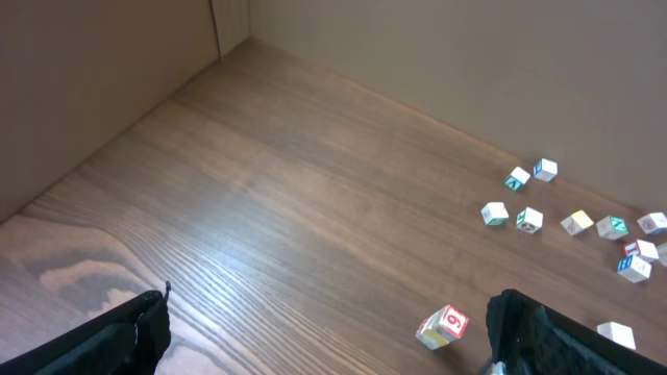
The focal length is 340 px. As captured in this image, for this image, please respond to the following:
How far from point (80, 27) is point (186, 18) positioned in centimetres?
20.3

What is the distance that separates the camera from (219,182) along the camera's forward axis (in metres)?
0.59

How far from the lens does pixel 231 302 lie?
47.9 cm

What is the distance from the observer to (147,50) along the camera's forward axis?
586 millimetres

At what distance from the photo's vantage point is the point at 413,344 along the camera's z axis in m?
0.48

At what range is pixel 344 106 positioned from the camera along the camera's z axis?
2.400 ft

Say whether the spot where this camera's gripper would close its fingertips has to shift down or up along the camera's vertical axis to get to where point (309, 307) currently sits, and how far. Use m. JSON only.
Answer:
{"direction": "down", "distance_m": 0.139}

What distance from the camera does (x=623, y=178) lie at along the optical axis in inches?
25.02

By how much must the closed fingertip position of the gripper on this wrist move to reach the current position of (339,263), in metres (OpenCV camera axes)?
(0.009, 0.084, 0.437)

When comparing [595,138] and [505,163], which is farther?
[505,163]

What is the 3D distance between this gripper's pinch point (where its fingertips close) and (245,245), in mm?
458

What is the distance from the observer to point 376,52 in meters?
0.70

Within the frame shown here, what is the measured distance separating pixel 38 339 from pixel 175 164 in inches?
12.04

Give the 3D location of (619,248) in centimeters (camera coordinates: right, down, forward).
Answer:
(52.2, 11.0, 61.2)

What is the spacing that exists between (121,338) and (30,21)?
529 millimetres

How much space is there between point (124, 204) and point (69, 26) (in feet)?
0.86

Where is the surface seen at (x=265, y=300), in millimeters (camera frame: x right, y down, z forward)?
(-99, 162, 486)

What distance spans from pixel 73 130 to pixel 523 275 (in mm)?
767

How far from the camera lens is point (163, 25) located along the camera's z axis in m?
0.59

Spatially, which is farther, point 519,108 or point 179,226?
point 519,108

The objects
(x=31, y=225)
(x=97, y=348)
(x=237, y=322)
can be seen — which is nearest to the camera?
(x=97, y=348)

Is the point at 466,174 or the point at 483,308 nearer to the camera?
the point at 483,308

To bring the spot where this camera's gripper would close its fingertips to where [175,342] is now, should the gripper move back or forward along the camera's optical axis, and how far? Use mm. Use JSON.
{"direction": "forward", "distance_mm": 348}

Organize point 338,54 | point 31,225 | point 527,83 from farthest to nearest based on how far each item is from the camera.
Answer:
point 338,54, point 527,83, point 31,225

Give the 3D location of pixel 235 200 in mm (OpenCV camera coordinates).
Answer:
(-167, 21, 570)

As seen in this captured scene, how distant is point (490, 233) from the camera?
0.60m

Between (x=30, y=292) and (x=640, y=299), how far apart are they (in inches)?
36.65
